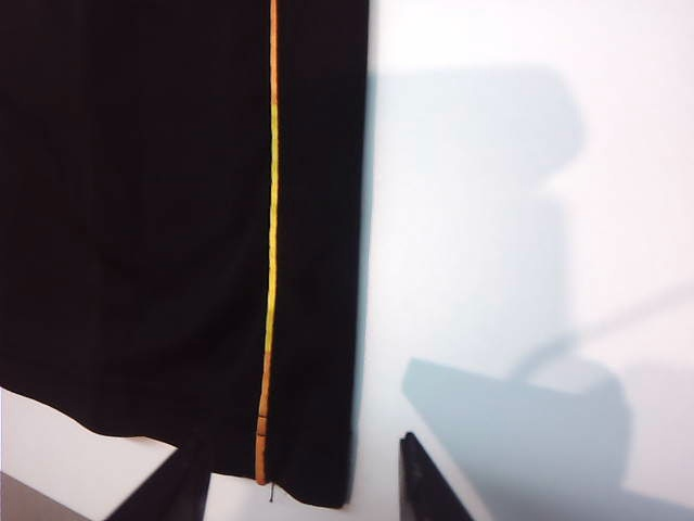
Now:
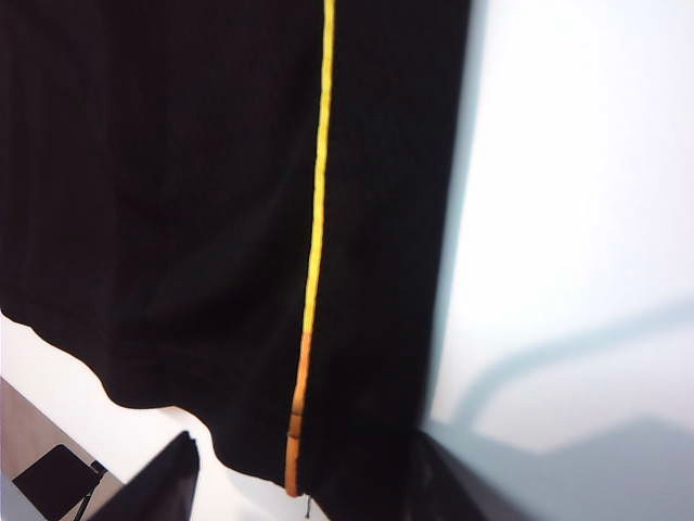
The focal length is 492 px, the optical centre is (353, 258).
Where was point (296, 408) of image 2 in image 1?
[262, 412]
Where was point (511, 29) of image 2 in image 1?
[395, 158]
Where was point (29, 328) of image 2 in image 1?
[5, 389]
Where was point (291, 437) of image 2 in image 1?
[258, 436]
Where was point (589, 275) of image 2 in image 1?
[449, 301]
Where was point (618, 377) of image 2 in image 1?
[470, 362]
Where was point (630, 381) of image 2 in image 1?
[477, 364]
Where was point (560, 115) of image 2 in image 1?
[425, 208]
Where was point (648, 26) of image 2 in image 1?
[466, 161]
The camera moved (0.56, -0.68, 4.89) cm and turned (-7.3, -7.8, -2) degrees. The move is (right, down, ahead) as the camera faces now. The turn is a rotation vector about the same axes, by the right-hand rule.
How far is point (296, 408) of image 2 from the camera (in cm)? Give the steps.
In image 1: (262, 412)
Lens distortion: small
With the camera's turn undone = (262, 412) rotated by (7.3, 7.8, 2) degrees = (328, 342)
Disparity in y = 342 - 408 = -66 px
Pixels from centre = 342 - 258 = 84 px
Depth = (focal length * move down - pixels from centre * move ahead) / disparity = (492 * (-0.68) - 84 * 4.89) / (-66) = (-334.56 - 410.76) / (-66) = -745.32 / (-66) = 11.3 cm
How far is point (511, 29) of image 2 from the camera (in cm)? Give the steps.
In image 1: (395, 158)
Lens distortion: small
With the camera's turn undone = (395, 158) rotated by (7.3, 7.8, 2) degrees = (471, 90)
Disparity in y = 90 - 29 = 61 px
Pixels from centre = 90 - 258 = -168 px
Depth = (focal length * move down - pixels from centre * move ahead) / disparity = (492 * (-0.68) - (-168) * 4.89) / 61 = (-334.56 - (-821.52)) / 61 = 486.96 / 61 = 8.0 cm
